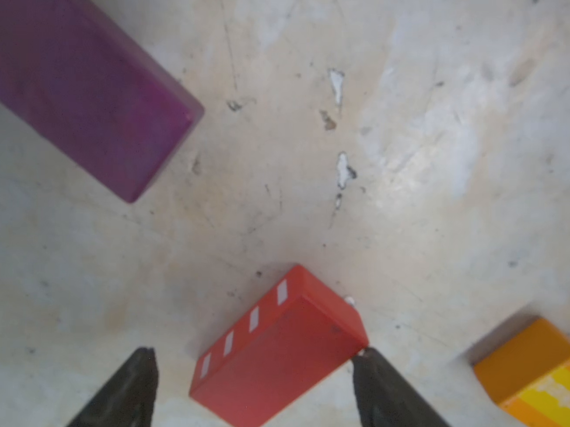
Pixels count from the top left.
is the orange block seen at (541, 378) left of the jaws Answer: no
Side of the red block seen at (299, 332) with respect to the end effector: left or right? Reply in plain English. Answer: right
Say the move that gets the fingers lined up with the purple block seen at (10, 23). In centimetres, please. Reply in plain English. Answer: You'd go 4.9cm to the left and 8.9cm up.
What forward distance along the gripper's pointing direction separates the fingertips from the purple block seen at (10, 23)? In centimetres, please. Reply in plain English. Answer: It's 0.7cm.
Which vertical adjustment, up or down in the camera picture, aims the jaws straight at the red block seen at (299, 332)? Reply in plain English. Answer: Needs to go up.
